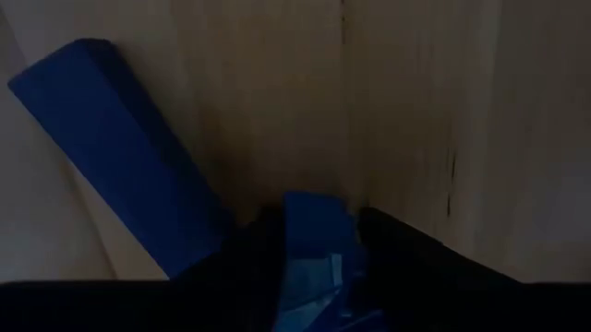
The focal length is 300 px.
If this photo were rotated 90 degrees counterclockwise, would the blue bar @ 120,151 be above or below the small blue block @ 314,242?
Below
From the camera's viewpoint, should the small blue block @ 314,242 be moved left or right to close the sideways gap to the blue bar @ 120,151?
Left
